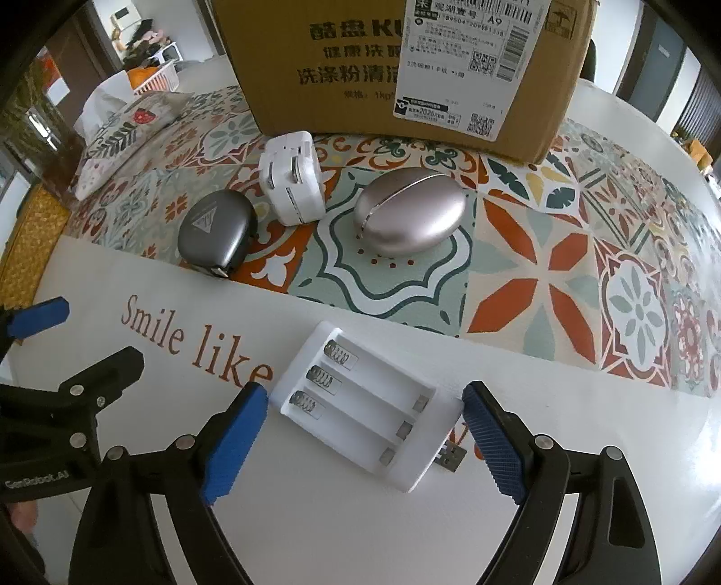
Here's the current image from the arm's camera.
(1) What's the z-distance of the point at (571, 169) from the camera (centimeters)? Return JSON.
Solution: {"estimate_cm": 16.9}
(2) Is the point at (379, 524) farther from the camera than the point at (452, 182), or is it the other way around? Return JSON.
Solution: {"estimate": "point at (452, 182)"}
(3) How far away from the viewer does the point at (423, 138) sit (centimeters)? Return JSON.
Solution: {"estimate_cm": 17.4}
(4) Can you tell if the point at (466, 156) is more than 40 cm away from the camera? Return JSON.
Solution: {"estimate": false}
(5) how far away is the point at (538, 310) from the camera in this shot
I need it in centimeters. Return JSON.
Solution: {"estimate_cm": 13.2}
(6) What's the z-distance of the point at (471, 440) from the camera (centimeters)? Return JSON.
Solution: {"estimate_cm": 11.5}
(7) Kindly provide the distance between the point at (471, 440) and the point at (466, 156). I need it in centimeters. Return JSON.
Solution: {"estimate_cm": 18.9}
